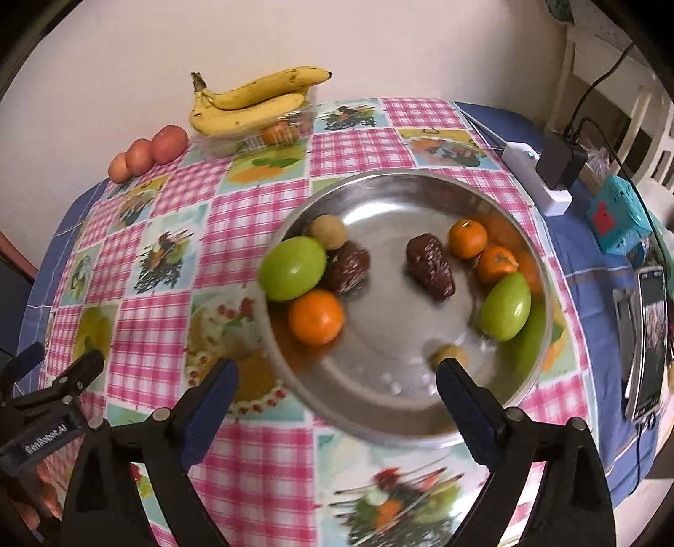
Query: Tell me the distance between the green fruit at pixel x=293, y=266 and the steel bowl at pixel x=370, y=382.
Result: 9.8 cm
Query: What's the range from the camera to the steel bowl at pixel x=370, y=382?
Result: 17.7 cm
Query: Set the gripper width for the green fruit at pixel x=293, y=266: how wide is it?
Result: 4.8 cm
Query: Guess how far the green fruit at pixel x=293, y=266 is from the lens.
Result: 16.3 cm
